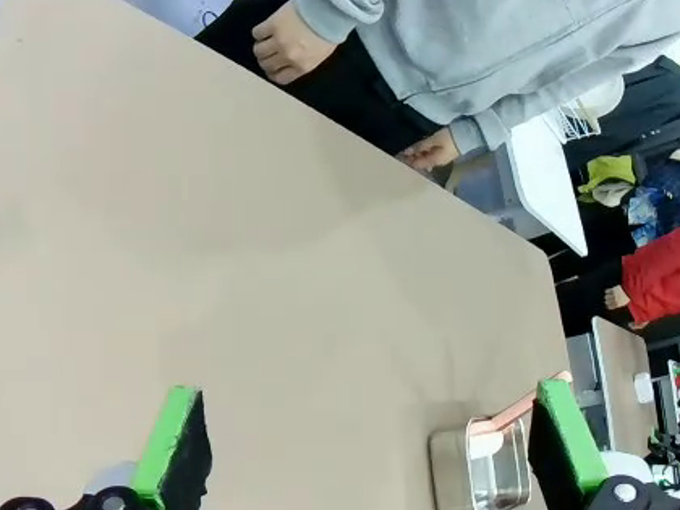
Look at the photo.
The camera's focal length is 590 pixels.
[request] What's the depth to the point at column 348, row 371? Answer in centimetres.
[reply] about 56.9 cm
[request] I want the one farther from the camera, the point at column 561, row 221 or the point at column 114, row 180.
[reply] the point at column 561, row 221
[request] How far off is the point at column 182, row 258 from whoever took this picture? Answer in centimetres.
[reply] about 44.3 cm
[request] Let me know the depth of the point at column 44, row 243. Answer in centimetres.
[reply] about 35.0 cm
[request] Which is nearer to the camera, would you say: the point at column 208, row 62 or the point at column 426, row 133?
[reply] the point at column 208, row 62
